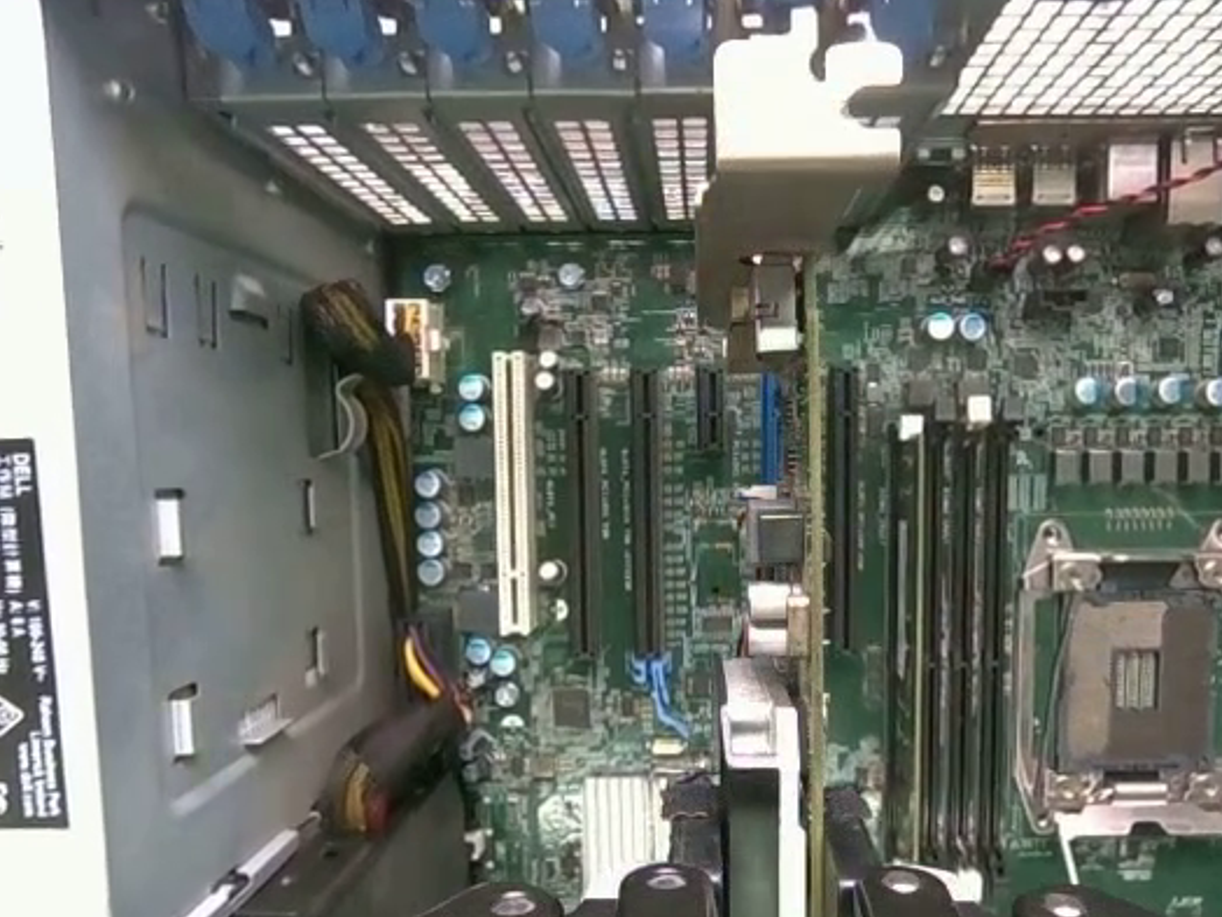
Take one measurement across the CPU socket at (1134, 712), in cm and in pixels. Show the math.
Real span ≈ 8.2 cm
Endpoints: (1134, 551), (1134, 806)
Span in pixels = 806 − 551 = 255 px
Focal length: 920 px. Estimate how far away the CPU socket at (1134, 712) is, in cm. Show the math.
Distance from the camera = focal length × real span ÷ span in pixels = 920 × 8.2 ÷ 255 = 29.6 cm
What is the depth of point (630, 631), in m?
0.294
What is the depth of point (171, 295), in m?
0.175
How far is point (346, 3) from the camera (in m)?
0.161
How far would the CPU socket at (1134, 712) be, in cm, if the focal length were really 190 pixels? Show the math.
Distance from the camera = focal length × real span ÷ span in pixels = 190 × 8.2 ÷ 255 = 6.1 cm
